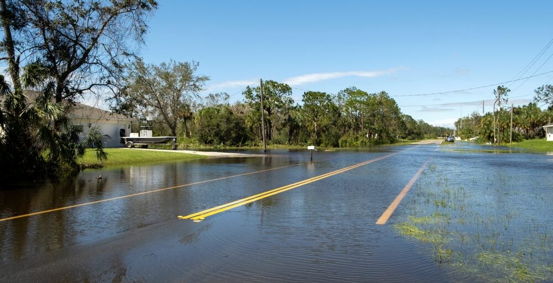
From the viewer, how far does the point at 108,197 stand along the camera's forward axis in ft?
35.1

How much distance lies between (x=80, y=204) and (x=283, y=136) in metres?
54.4

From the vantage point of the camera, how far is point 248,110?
69500mm

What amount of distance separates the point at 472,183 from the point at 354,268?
10732 millimetres

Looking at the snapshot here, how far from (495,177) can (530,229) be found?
981 cm

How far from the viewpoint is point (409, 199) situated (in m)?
10.4

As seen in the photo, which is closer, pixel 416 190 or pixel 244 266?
pixel 244 266

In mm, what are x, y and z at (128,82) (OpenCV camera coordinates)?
(-8536, -3386, 22203)

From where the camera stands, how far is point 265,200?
10.1 meters

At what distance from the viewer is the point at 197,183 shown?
13.6 metres

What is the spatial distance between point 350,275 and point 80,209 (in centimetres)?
677

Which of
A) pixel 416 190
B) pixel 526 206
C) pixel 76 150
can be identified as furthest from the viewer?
pixel 76 150

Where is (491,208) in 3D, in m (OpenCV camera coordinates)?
(4.98, 1.55, 8.94)

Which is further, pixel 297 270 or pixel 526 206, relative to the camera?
pixel 526 206

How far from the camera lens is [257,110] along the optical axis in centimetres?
6038

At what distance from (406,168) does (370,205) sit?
38.3 ft

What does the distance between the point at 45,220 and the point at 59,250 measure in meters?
2.40

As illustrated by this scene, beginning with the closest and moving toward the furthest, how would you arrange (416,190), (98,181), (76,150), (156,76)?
(416,190) < (98,181) < (76,150) < (156,76)

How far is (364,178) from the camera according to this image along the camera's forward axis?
50.0ft

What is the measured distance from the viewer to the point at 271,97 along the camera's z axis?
2377 inches

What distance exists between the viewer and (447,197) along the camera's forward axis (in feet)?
34.8

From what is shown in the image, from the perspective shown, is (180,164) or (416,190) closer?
(416,190)

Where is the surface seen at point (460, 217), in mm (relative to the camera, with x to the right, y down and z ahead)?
(3811, 1571, 7980)
